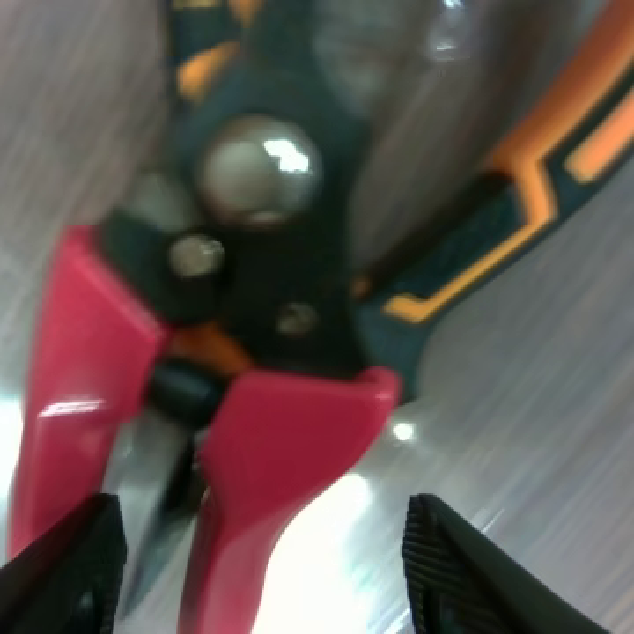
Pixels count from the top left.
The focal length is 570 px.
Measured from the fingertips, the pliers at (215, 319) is 0.04 m away.
